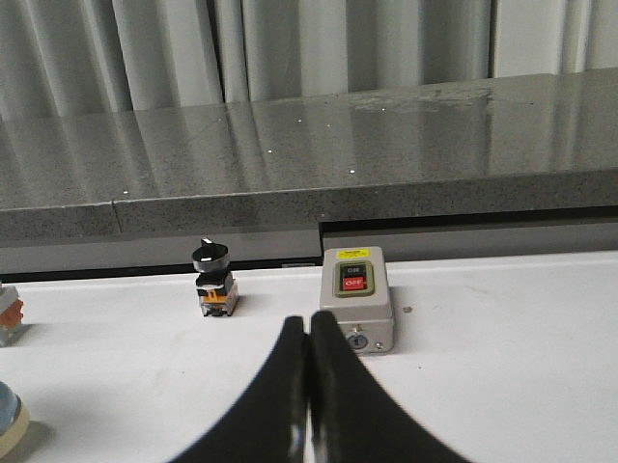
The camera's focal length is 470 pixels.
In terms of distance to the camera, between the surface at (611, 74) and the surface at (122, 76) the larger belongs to the surface at (122, 76).
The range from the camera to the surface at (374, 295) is 38.3cm.
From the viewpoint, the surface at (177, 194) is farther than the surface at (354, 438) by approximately 45.9cm.
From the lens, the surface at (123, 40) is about 105.6cm away.
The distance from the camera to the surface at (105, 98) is 113.5cm.
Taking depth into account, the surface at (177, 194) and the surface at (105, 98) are 74.2cm apart.
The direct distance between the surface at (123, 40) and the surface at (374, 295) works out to 93.2cm.
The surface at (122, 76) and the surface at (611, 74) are 103.2cm apart.
